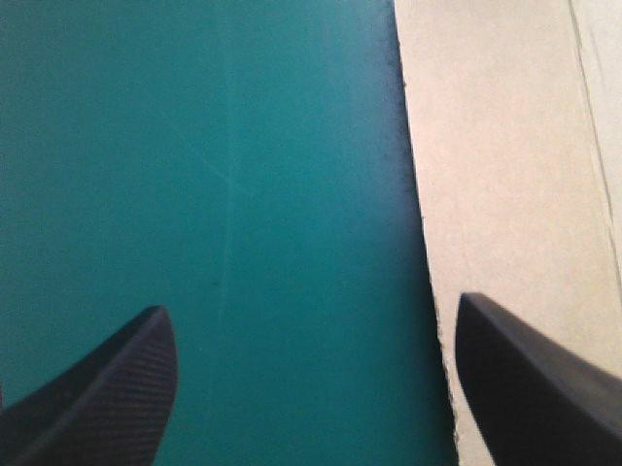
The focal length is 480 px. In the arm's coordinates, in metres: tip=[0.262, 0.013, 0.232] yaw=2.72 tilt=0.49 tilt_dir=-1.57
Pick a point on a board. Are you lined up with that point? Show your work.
Board: pixel (505, 194)
Spot straight below the gripper: (370, 283)
Error right in the picture ≈ 0.076 m
Error up in the picture ≈ 0.048 m
Picture right, in the arm's axes = (cos(yaw), sin(yaw)) = (cos(2.72), sin(2.72)) = (-0.912, 0.409)
Picture up, in the arm's axes = (-sin(yaw), cos(yaw)) = (-0.409, -0.912)
Move = error right * picture right + error up * picture up = 0.076 * (-0.912, 0.409) + 0.048 * (-0.409, -0.912) = (-0.089, -0.013) m
Target = tip + move = (0.262, 0.013) + (-0.089, -0.013) = (0.173, 0.000) m
Distance to move = sqrt((-0.089)^2 + (-0.013)^2) = 0.090 m
Lined up (within 0.02 m)? 0.090 >= 0.02, so no
